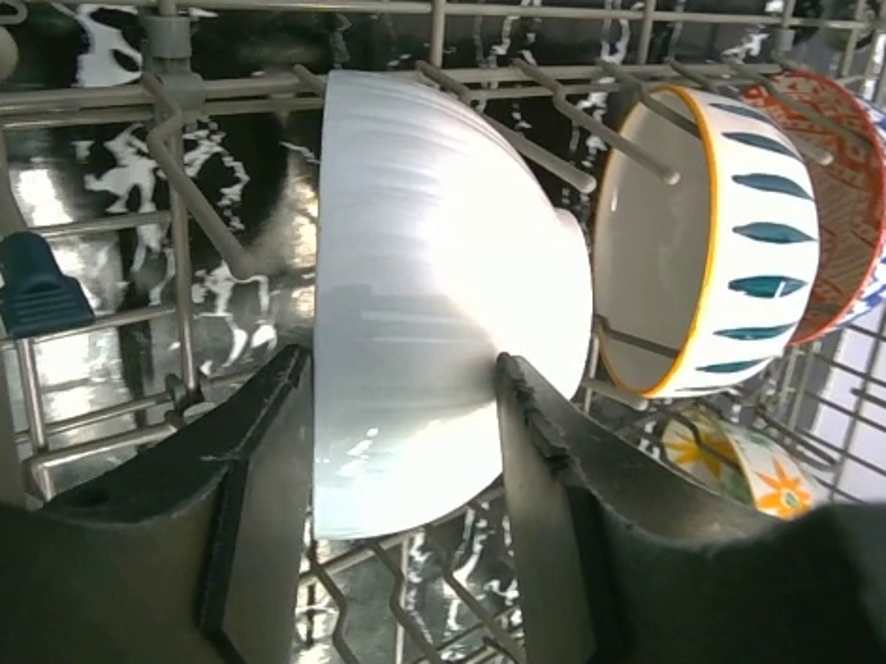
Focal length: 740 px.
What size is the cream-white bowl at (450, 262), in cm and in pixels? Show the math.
Actual span ≈ 9.0 cm
Edges: (446, 513), (461, 105)
Apparent span = √((461 - 446)² + (513 - 105)²) = 408 px
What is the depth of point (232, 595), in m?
0.068
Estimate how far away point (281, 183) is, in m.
0.262
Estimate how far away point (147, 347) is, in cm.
25.3
